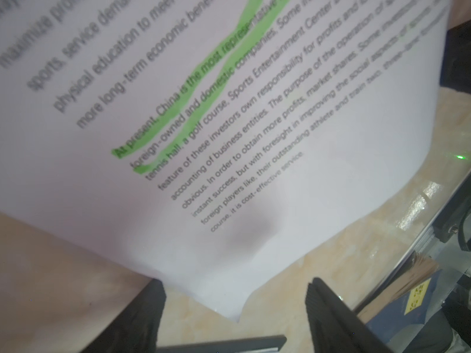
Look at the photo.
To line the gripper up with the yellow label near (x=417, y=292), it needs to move 25.0 centimetres right.
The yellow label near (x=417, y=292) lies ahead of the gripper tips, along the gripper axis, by 10.9 centimetres.
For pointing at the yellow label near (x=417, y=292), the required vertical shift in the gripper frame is down.
